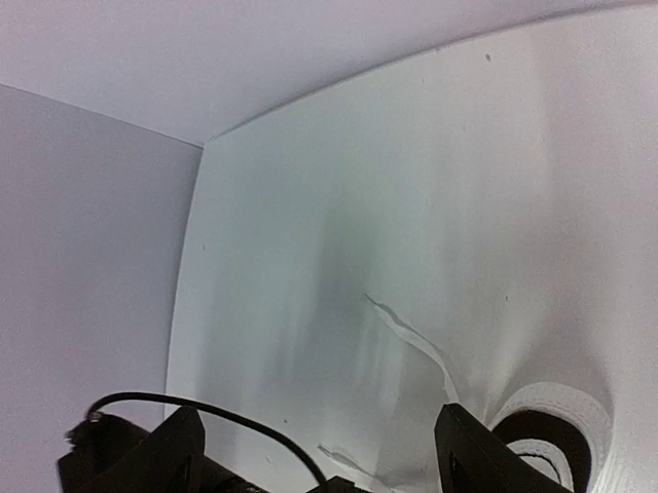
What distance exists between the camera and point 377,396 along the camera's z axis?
0.866 ft

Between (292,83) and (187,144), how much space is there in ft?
1.01

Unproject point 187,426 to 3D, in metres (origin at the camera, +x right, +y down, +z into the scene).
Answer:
(-0.037, 0.049, 0.084)

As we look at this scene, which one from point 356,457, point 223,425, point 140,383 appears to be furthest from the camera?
point 140,383

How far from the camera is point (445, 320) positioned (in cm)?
23.7

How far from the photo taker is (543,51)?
0.20 m

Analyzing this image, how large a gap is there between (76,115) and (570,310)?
687 mm

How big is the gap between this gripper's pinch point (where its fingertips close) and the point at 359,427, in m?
0.20

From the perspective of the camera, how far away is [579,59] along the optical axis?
0.601ft

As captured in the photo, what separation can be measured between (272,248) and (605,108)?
1.141 ft

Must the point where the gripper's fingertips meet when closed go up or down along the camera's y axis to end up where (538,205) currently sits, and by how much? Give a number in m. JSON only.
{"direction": "up", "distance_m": 0.079}

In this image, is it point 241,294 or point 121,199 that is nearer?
point 241,294

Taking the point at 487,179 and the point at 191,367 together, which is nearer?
the point at 487,179

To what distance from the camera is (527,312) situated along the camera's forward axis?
196 mm

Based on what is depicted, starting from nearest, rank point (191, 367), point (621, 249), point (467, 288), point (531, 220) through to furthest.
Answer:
point (621, 249) → point (531, 220) → point (467, 288) → point (191, 367)

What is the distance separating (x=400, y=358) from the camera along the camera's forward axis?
0.26 m

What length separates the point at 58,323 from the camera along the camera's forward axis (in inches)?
17.83

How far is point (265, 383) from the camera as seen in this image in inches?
14.49

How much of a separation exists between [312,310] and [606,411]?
262 mm

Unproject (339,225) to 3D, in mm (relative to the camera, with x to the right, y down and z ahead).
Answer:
(17, -20, 329)

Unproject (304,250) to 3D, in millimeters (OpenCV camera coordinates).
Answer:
(-17, 3, 360)

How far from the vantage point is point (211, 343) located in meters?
0.47

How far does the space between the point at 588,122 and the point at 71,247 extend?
659mm

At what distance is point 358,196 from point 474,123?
0.12 m

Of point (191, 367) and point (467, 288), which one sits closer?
point (467, 288)

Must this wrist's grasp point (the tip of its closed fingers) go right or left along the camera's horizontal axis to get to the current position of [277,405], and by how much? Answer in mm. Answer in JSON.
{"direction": "left", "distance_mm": 47}

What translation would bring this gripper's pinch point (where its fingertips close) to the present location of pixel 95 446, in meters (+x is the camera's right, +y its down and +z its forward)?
(-0.117, 0.051, 0.044)
